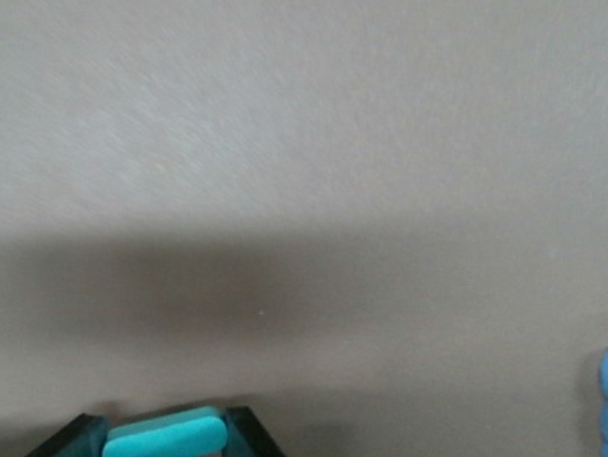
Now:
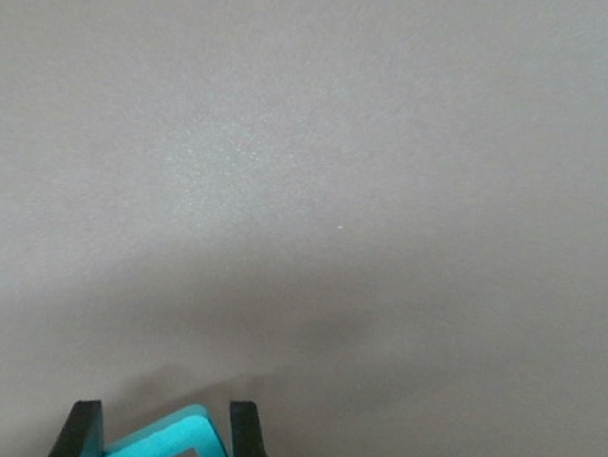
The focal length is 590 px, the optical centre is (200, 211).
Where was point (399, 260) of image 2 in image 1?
[225, 225]
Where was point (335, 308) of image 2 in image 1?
[134, 268]
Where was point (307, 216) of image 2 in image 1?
[123, 146]
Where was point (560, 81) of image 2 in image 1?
[468, 50]
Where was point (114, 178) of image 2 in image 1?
out of view
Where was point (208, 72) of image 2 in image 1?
out of view
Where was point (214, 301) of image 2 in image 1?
out of view
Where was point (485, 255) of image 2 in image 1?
[330, 242]
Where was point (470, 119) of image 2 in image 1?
[350, 71]
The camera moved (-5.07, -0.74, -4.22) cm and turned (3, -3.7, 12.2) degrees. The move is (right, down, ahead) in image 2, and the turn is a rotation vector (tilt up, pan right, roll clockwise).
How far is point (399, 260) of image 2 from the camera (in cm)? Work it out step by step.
Match in image 1: (225, 225)
Lens distortion: small
Without the rotation = (225, 225) rotated by (-3, 3.7, -12.2) degrees = (269, 246)
Shift in x = 269 - 399 = -130 px
Pixels from centre = 269 - 200 = 69 px
Depth = (focal length · move right - pixels from centre · move ahead) / shift = (590 · (-5.07) - 69 · (-4.22)) / (-130) = (-2991.3 - (-291.18)) / (-130) = -2700.12 / (-130) = 20.8 cm
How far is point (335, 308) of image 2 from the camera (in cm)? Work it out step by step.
Match in image 1: (134, 268)
Lens distortion: small
Without the rotation = (134, 268) rotated by (-3, 3.7, -12.2) degrees = (189, 308)
Shift in x = 189 - 335 = -146 px
Pixels from centre = 189 - 200 = -11 px
Depth = (focal length · move right - pixels from centre · move ahead) / shift = (590 · (-5.07) - (-11) · (-4.22)) / (-146) = (-2991.3 - 46.42) / (-146) = -3037.72 / (-146) = 20.8 cm
